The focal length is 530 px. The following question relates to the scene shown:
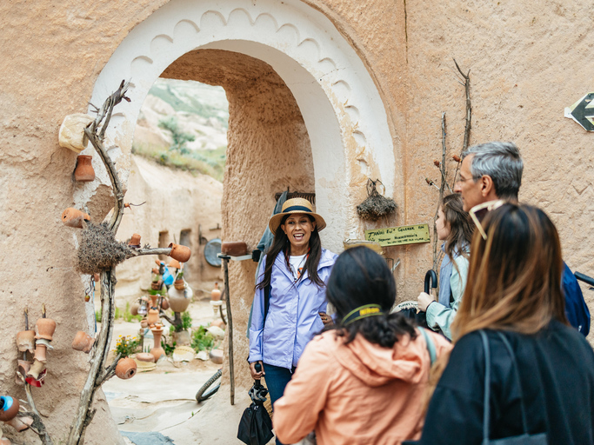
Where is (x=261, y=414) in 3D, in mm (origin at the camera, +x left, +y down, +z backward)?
(197, 1061, -2942)

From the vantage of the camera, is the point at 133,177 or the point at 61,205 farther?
the point at 133,177

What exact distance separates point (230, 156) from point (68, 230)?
2.51 meters

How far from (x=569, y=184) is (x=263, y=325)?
181cm

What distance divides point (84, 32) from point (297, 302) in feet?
5.74

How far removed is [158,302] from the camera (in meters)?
8.41

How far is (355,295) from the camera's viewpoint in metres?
1.45

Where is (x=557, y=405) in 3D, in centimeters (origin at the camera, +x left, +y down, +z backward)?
(-60, 43, -124)

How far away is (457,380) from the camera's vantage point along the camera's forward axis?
1.19 m

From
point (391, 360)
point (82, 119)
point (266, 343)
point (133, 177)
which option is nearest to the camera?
point (391, 360)

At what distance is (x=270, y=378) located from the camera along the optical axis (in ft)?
9.57

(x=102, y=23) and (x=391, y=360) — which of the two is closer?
(x=391, y=360)

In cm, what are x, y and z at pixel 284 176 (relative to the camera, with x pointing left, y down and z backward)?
(11, -40, -471)

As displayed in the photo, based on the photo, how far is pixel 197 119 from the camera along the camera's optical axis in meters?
27.4

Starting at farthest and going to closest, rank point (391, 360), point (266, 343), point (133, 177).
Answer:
point (133, 177) → point (266, 343) → point (391, 360)

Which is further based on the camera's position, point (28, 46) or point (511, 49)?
point (511, 49)

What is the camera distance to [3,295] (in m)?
2.49

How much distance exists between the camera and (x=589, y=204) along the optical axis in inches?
109

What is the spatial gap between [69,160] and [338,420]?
194 cm

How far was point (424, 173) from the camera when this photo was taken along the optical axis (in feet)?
11.7

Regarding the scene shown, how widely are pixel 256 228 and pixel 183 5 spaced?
7.11ft

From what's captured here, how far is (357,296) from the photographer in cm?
145

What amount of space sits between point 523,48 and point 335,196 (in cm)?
146
